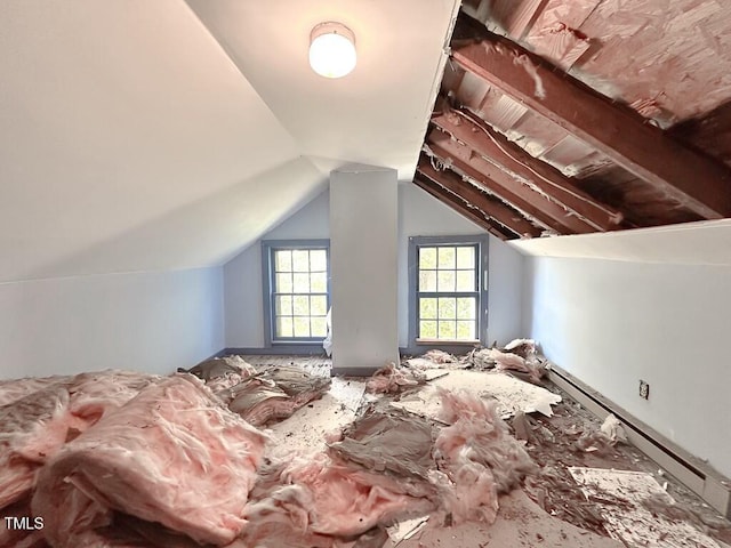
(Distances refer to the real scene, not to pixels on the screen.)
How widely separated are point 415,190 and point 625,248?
99.2 inches

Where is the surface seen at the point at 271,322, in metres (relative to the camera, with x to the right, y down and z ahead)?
(-1.24, 0.64, 4.36)

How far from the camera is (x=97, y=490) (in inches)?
44.5

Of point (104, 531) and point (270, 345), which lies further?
point (270, 345)

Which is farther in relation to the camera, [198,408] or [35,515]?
[198,408]

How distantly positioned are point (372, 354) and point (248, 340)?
75.8 inches

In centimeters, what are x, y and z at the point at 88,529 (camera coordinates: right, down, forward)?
(-95, 87, 113)

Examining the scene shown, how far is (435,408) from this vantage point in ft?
8.51

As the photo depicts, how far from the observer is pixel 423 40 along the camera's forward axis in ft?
4.32

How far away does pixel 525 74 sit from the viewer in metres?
1.34

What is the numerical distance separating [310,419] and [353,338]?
1.05 metres

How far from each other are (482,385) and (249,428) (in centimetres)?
218

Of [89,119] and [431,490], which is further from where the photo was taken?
[431,490]

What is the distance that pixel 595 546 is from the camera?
137 centimetres

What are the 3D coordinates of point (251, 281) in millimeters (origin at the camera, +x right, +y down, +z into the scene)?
(-1505, 98, 4387)

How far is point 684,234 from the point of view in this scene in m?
1.53

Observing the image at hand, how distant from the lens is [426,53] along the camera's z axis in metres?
1.39

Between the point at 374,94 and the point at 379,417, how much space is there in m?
1.98

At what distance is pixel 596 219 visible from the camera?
6.63ft

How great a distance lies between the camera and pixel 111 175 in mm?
1547

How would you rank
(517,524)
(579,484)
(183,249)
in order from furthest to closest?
1. (183,249)
2. (579,484)
3. (517,524)

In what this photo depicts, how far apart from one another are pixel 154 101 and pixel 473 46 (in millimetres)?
1316

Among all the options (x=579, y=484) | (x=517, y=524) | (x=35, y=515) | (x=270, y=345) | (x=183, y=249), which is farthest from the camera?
(x=270, y=345)
